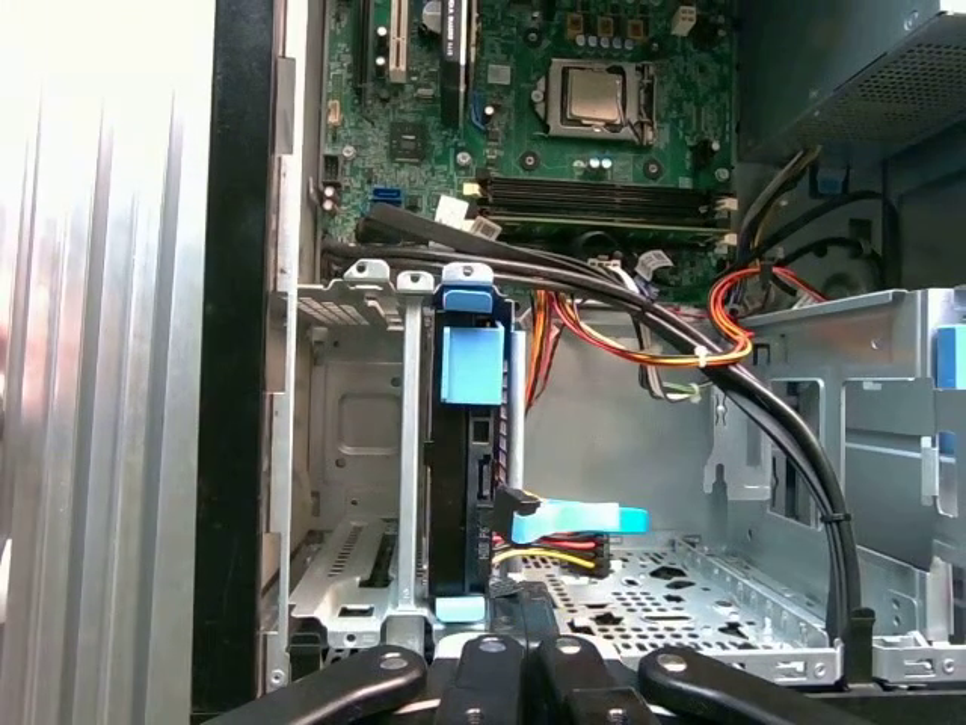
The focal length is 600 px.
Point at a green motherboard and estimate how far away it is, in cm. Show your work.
Location: (589, 121)
Endpoints: (323, 138), (730, 146)
Apparent size = sqrt((730 - 323)**2 + (146 - 138)**2) = 407 px
Physical size ~ 24.3 cm
Depth = focal length * physical size / apparent size = 600 * 24.3 / 407 = 35.8 cm
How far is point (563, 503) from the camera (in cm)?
17.5
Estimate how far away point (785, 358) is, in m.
0.305
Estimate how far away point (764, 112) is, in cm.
34.2
